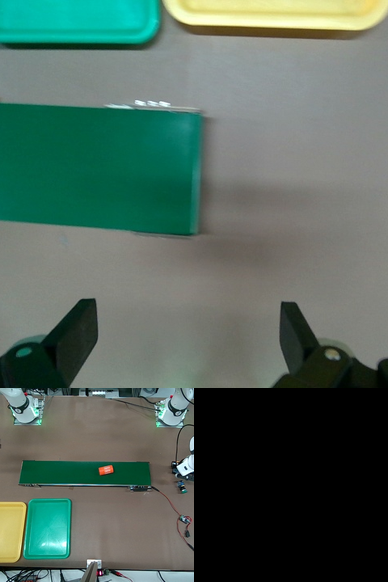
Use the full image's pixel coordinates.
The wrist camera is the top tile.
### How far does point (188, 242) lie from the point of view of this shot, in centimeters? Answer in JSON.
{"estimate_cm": 46.8}

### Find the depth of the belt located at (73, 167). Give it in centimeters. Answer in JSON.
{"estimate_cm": 38.7}

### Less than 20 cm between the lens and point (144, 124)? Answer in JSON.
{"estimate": false}

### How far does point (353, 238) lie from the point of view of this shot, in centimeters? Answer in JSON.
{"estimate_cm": 43.6}

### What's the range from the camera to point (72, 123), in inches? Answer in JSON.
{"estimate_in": 14.8}

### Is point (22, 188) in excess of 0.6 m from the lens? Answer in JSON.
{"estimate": false}

